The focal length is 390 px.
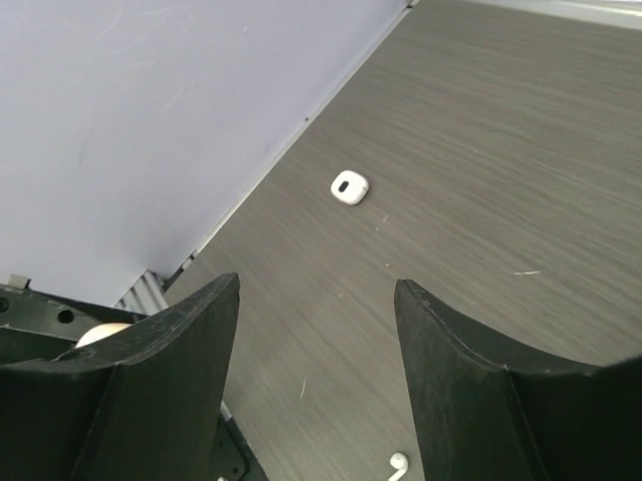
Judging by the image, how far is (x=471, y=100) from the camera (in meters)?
0.540

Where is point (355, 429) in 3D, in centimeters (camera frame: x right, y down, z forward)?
(3.7, 21.2, 43.6)

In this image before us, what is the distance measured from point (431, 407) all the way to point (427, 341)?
16 millimetres

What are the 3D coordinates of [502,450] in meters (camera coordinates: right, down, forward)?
(0.030, 0.036, 0.066)

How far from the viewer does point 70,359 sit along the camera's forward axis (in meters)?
0.070

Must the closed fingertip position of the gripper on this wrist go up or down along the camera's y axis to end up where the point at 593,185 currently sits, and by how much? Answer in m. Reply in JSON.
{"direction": "up", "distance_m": 0.077}

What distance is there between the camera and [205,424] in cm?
10.9

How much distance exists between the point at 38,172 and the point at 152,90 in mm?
192

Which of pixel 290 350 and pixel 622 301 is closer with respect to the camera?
pixel 622 301

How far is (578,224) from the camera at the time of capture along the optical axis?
0.413 metres

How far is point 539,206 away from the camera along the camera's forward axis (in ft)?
1.444

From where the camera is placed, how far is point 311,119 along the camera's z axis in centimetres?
68.0

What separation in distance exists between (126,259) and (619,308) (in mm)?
701

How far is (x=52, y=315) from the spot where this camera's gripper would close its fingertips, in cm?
16.0

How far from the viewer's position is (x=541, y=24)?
0.538 meters

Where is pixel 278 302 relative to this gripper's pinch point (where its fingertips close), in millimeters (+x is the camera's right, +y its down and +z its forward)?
(-60, 70, 406)

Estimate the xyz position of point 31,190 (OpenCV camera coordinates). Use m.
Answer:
(-0.404, -0.068, 0.540)

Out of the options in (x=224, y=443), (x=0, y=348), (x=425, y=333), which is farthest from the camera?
(x=224, y=443)

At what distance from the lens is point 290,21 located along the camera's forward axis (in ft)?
2.066

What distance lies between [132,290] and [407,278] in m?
0.513

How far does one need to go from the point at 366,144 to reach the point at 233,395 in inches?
16.05

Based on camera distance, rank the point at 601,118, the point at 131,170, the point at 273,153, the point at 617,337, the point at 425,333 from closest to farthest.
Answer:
the point at 425,333
the point at 617,337
the point at 601,118
the point at 131,170
the point at 273,153

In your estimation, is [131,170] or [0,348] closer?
[0,348]

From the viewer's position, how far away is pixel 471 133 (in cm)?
51.9

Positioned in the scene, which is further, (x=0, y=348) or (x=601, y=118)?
(x=601, y=118)

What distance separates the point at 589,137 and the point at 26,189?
720 mm

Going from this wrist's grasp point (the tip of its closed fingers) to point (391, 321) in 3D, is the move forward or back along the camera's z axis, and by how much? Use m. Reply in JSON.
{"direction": "forward", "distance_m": 0.318}
